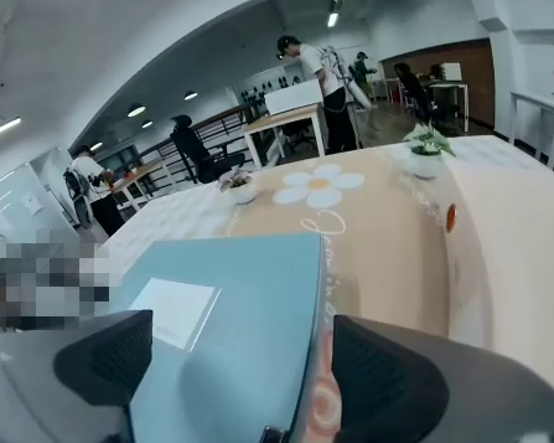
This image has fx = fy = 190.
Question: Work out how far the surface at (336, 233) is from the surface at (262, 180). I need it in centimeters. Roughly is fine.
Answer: 27 centimeters.

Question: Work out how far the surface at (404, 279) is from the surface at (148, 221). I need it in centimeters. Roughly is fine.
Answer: 61 centimeters.

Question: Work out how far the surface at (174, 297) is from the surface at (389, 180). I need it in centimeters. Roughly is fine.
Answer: 37 centimeters.

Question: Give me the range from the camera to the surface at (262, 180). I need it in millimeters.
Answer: 468 millimeters.

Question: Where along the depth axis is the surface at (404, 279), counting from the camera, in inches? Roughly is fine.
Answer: 7 inches.

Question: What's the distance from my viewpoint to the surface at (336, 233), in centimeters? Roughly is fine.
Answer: 25 centimeters.

